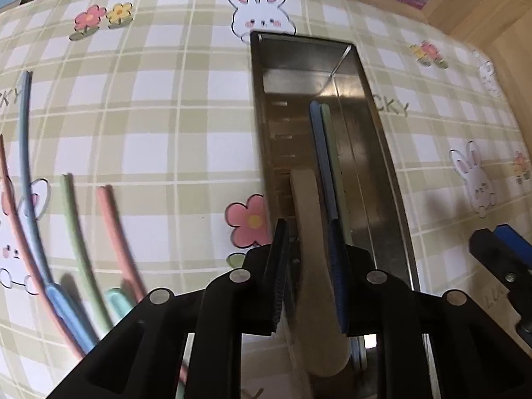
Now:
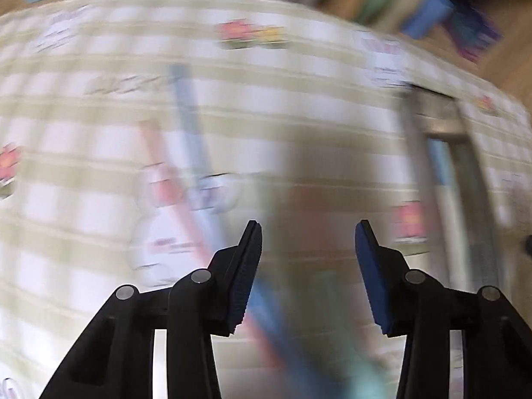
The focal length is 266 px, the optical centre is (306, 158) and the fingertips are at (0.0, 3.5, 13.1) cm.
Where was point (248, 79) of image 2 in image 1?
[82, 70]
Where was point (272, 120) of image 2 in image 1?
[93, 111]
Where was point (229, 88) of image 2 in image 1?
[65, 84]
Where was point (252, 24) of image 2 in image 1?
[102, 8]
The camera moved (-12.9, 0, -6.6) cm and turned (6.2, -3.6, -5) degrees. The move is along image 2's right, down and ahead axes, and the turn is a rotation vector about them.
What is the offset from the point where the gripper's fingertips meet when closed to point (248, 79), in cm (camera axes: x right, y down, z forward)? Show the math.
Match in image 1: (82, 70)
Lens distortion: too large to triangulate
Depth: about 25.4 cm
Right of the camera: about -5.8 cm
Down from the camera: about -7.9 cm
From the fingertips = (right, down, depth) - fingertips = (-5.8, -7.9, 25.4) - (0.0, 3.5, 13.1) = (-5.8, -11.4, 12.3) cm
Would the fingertips close on that exact spot? no
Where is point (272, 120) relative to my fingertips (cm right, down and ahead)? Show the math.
Match in image 1: (93, 111)
Lens distortion: too large to triangulate
Depth: about 24.2 cm
Right of the camera = (x - centre x) * depth / focal length = (272 - 306) * 24.2 / 266 = -3.1 cm
Down from the camera = (y - centre y) * depth / focal length = (120 - 158) * 24.2 / 266 = -3.5 cm
From the fingertips = (right, down, depth) - fingertips = (-3.1, -3.5, 24.2) - (0.0, 3.5, 13.1) = (-3.1, -7.0, 11.1) cm
Would the fingertips close on that exact spot? no
